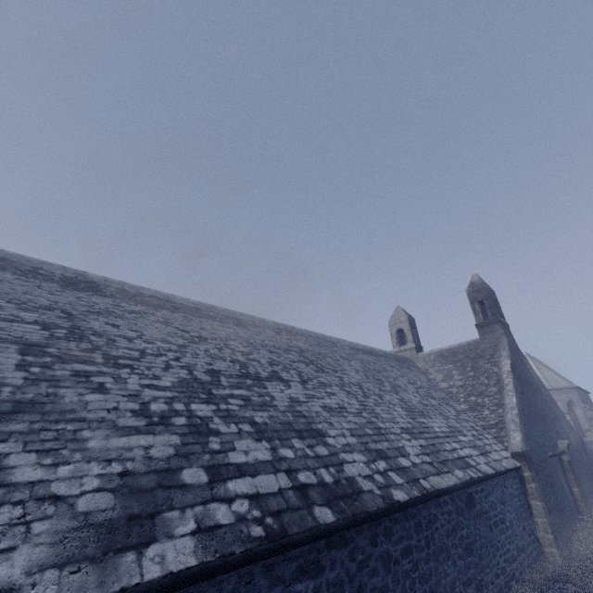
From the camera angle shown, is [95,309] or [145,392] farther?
[95,309]

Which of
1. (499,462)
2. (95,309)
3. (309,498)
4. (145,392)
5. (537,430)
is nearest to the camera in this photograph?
(309,498)

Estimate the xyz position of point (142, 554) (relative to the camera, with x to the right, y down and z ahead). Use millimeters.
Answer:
(-1490, 2492, 2863)

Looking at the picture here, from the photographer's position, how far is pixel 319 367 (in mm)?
10688

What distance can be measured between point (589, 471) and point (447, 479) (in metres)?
17.7

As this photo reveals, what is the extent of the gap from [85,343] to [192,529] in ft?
14.5

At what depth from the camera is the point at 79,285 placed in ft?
28.7

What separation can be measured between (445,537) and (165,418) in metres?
6.24

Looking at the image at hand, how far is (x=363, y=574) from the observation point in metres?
4.52

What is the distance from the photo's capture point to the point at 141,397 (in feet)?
16.7

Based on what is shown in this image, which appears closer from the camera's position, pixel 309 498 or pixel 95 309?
pixel 309 498

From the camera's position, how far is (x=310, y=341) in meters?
14.0

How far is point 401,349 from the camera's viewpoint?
21656mm

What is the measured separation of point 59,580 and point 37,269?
28.0ft

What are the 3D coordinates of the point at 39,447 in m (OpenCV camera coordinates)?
(-3.00, 1.76, 3.46)

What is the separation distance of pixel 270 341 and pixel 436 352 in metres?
13.5

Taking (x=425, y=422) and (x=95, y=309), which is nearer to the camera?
(x=95, y=309)

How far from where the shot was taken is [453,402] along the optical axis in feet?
47.3

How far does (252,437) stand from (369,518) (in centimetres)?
227

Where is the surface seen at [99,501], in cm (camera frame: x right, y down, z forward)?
(-209, 218, 315)

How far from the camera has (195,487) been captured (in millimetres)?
3814

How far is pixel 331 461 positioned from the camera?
5.61 m

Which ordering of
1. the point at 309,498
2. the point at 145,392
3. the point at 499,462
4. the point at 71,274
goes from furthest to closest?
the point at 499,462
the point at 71,274
the point at 145,392
the point at 309,498
